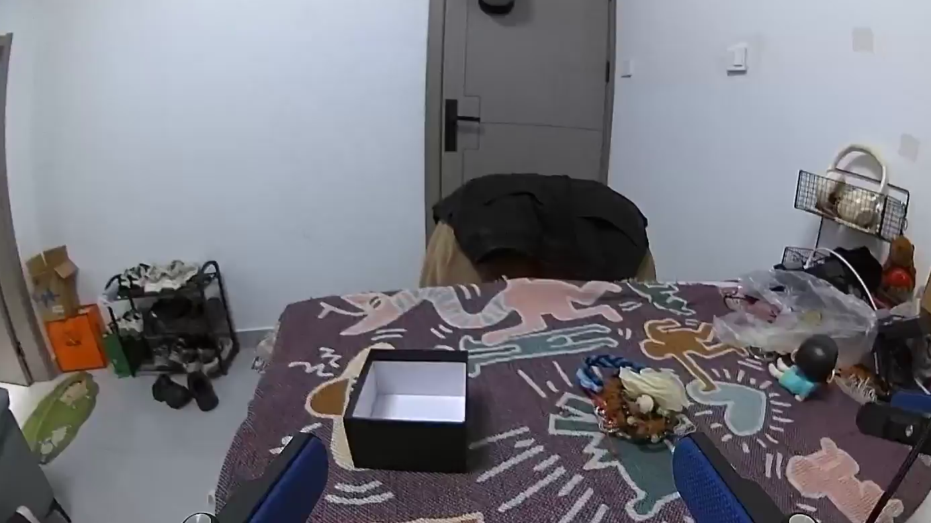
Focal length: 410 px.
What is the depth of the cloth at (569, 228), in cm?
93.3
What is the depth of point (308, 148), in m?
1.548
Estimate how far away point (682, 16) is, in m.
1.152
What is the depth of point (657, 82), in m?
1.411
